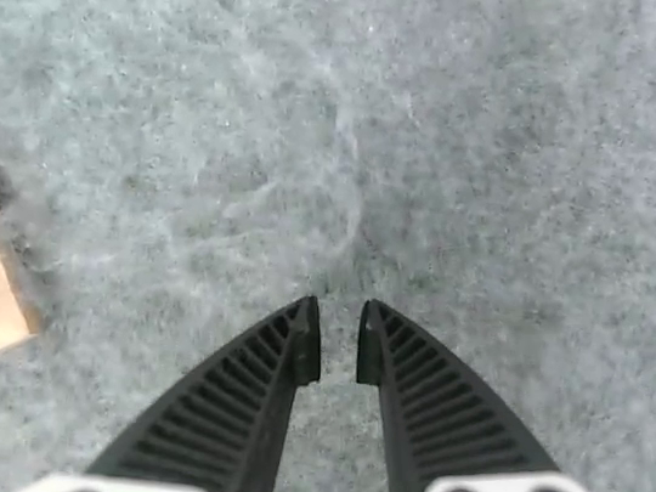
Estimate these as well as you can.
In camera coordinates, the point at (113,408) has a depth of 16 centimetres.
As the crow flies, the point at (368,480) to the point at (392,57) is 13 centimetres.
A string stretched from the point at (185,198) to the point at (397,158) would measure 7 centimetres.
From where the picture was taken, the point at (83,270) is about 17 centimetres away.
In the real scene, the point at (83,270) and the point at (113,408) are separated by 4 centimetres, point to point.
The point at (608,137) sits 17 centimetres from the camera.
